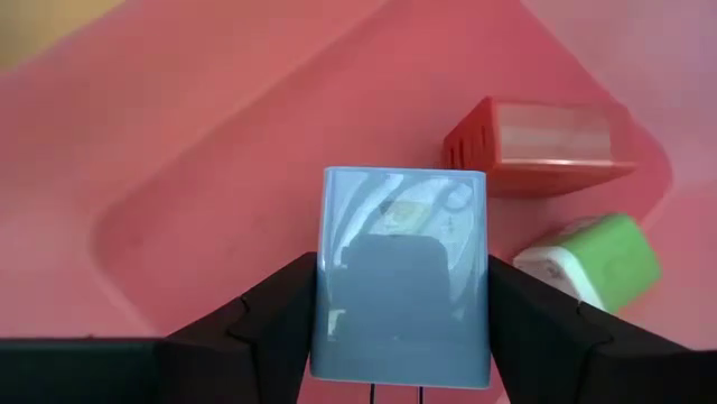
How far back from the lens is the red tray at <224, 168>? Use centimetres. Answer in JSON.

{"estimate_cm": 15.4}

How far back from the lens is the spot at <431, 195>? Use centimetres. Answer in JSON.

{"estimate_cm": 9.6}

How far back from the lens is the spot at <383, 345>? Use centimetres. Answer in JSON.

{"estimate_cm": 8.9}

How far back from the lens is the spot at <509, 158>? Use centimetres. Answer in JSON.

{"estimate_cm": 12.5}

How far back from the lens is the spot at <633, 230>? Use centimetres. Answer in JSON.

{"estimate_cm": 14.2}

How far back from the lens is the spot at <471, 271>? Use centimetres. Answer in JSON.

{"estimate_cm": 9.2}

